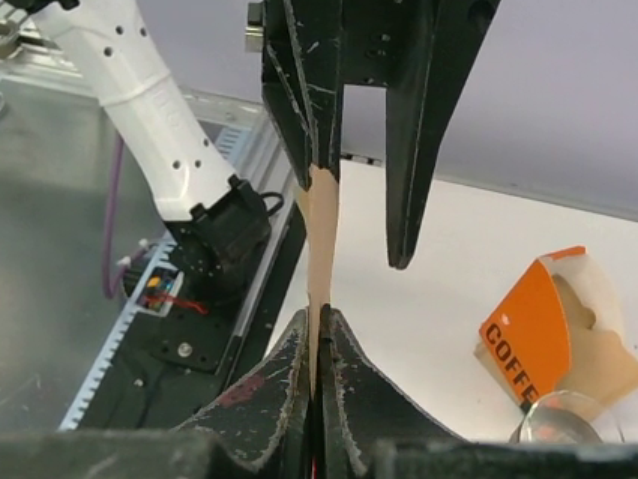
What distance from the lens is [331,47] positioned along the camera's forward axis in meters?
0.167

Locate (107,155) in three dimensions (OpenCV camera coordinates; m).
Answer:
(-0.274, -0.109, 0.767)

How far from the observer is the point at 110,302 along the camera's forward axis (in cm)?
62.9

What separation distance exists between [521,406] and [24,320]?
0.509m

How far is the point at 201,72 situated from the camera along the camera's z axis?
82.5 cm

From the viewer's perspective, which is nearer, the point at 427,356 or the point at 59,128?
the point at 427,356

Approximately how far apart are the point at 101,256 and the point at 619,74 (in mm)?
628

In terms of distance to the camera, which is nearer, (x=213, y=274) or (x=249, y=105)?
(x=213, y=274)

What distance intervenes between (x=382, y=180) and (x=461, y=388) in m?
0.294

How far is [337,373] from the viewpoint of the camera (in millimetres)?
100

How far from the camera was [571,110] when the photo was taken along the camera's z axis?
2.360ft

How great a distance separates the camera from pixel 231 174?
0.531m

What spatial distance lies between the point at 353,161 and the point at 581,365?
16.04 inches

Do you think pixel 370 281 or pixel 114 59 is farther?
pixel 370 281

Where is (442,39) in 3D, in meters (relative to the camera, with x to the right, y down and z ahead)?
(0.035, -0.057, 0.168)

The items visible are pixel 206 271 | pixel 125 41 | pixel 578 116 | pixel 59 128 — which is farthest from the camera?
pixel 59 128

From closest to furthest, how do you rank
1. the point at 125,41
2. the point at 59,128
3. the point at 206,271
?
the point at 125,41 < the point at 206,271 < the point at 59,128

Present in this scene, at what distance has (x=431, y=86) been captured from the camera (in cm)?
17.2

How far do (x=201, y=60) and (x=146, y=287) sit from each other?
34.3cm

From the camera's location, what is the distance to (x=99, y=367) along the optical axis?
1.901ft

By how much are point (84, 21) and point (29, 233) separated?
330 mm

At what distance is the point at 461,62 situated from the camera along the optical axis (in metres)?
0.172

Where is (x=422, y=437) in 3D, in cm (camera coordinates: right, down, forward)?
(1.3, 2.5, 7.3)
